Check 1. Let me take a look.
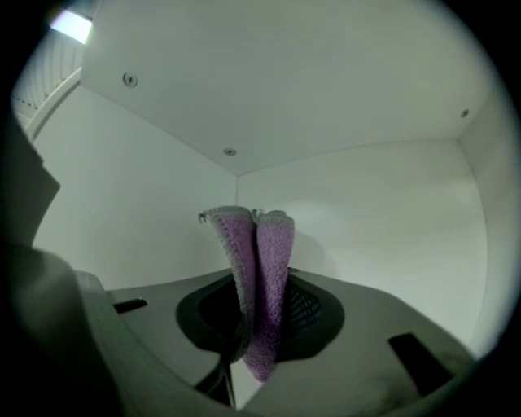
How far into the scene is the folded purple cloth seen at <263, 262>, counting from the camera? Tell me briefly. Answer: 7.6 centimeters, roughly.
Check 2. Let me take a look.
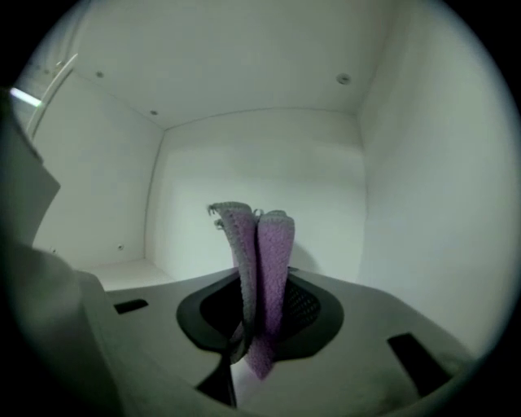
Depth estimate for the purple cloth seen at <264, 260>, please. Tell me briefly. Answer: About 7.9 centimeters.
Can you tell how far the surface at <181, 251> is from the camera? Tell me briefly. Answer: Roughly 18.2 centimeters from the viewpoint.
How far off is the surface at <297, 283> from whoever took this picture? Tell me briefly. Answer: The depth is 7.2 centimeters.
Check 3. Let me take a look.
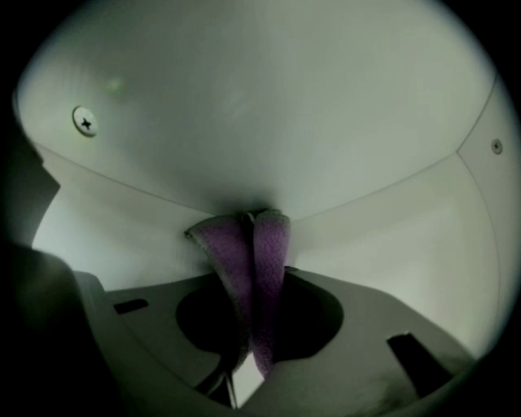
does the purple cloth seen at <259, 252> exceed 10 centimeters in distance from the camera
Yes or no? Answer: No.
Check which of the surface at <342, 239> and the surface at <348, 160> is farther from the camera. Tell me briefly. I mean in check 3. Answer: The surface at <342, 239> sits farther back.
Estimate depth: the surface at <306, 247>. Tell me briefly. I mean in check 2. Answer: Depth: 14.2 centimeters.
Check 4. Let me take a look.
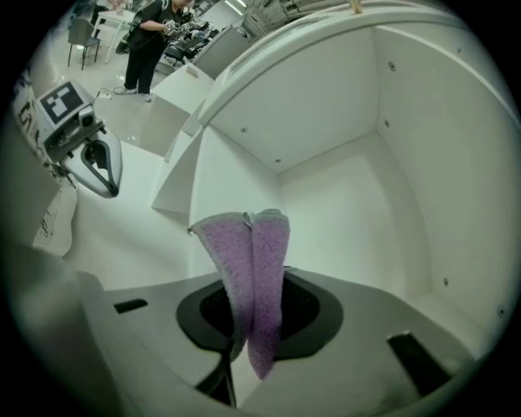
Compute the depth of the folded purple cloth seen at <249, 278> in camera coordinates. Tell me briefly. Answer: Roughly 6.6 centimeters from the viewpoint.
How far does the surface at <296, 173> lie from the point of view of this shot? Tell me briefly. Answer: It's 33.6 centimeters away.
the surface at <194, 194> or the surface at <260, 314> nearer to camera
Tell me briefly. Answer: That's the surface at <260, 314>.
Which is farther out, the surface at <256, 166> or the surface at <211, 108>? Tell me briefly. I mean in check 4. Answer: The surface at <256, 166> lies farther out.
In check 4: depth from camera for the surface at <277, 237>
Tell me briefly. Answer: The camera is 7.6 centimeters from the surface at <277, 237>.
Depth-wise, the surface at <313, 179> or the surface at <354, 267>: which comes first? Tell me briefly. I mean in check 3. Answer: I'd say the surface at <313, 179>.
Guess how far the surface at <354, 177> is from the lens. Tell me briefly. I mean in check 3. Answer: Somewhere near 8.9 centimeters.
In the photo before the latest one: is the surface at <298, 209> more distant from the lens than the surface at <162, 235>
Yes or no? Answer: Yes.
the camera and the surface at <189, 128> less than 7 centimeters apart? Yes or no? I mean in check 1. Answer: No.
